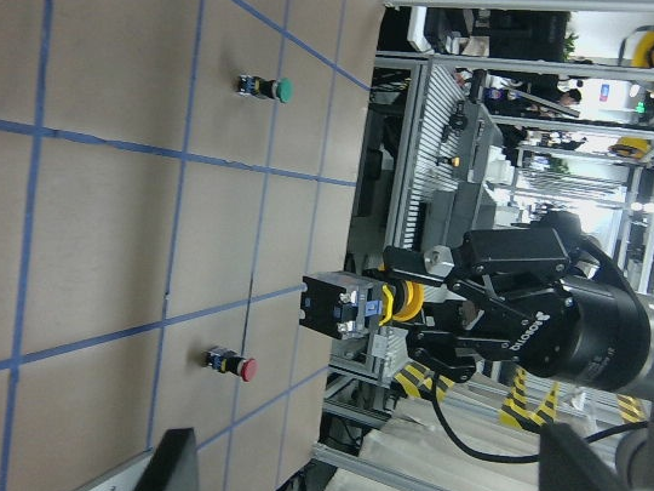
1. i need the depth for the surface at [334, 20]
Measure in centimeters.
~114.1 centimeters
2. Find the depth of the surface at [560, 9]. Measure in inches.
~50.0 inches
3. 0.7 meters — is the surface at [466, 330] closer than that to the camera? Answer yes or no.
yes
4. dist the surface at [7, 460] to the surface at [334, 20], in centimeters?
~94.7 centimeters
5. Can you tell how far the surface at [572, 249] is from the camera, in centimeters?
~46.0 centimeters
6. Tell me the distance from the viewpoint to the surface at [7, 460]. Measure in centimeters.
~60.2 centimeters
